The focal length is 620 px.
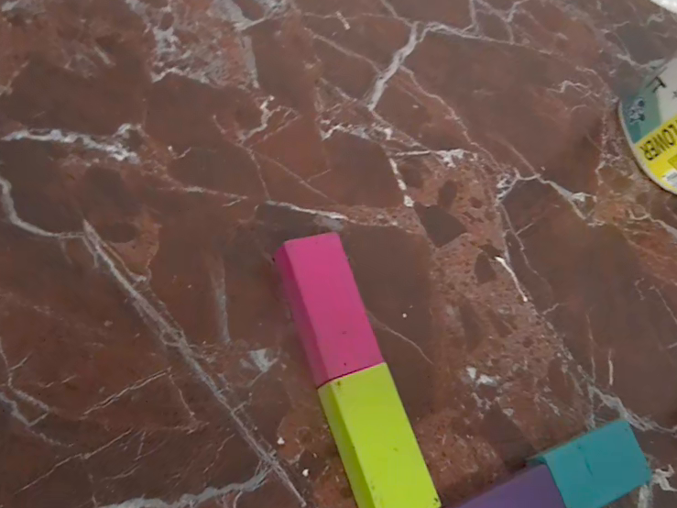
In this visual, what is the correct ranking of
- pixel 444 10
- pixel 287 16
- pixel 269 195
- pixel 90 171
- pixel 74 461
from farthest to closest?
1. pixel 444 10
2. pixel 287 16
3. pixel 269 195
4. pixel 90 171
5. pixel 74 461

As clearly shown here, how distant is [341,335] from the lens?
264 millimetres

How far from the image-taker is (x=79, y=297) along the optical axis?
23.6cm

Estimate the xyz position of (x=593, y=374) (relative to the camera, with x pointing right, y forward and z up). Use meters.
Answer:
(0.136, 0.341, -0.061)

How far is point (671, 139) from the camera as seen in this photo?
415mm

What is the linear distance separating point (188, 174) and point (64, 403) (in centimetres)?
10.9

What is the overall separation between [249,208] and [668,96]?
292mm

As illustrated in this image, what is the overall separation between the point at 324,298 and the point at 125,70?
0.138 m

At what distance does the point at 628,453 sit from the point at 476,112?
0.196 metres

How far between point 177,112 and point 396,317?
13.9 centimetres

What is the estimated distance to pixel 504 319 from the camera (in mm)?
329

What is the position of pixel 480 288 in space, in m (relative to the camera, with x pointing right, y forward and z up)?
(0.073, 0.330, -0.017)

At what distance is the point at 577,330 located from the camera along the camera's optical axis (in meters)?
0.349

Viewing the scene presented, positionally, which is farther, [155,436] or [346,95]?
[346,95]

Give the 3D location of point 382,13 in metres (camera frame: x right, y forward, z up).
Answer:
(0.025, 0.383, 0.137)

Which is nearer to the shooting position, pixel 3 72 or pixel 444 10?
pixel 3 72

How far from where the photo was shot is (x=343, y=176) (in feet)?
1.047

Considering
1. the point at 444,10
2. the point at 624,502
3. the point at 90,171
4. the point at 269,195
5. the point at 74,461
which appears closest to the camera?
the point at 74,461

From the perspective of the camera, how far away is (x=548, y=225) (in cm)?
37.3

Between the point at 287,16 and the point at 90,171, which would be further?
the point at 287,16

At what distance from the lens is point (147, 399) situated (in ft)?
0.764

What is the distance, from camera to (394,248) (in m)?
0.315
